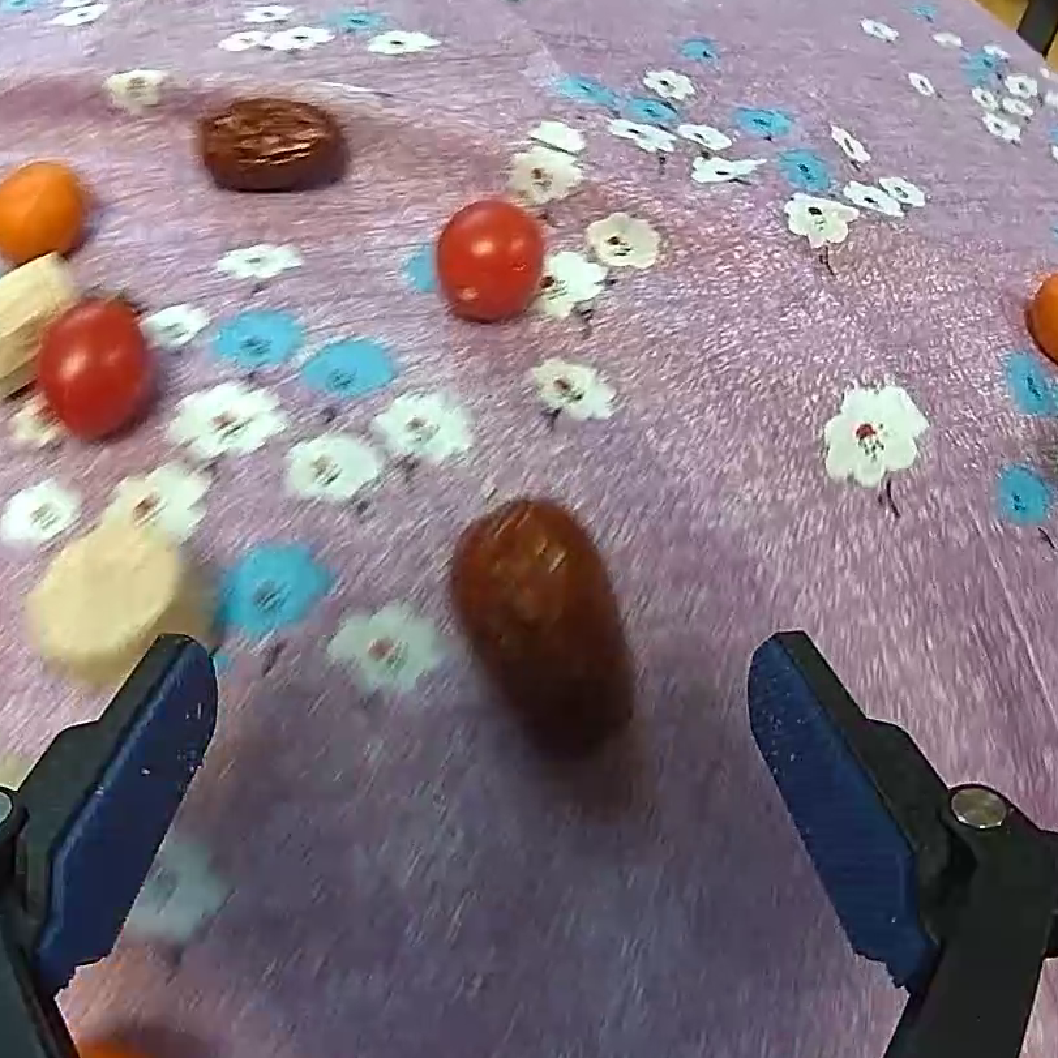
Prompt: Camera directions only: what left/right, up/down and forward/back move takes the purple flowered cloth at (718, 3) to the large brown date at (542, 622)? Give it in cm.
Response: left by 11 centimeters / down by 25 centimeters / back by 23 centimeters

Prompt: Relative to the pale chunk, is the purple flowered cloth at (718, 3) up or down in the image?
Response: up

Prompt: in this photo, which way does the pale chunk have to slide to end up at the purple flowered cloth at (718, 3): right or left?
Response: right

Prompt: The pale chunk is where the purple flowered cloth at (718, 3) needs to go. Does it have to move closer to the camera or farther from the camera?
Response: closer

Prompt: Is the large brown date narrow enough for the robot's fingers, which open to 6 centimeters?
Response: yes

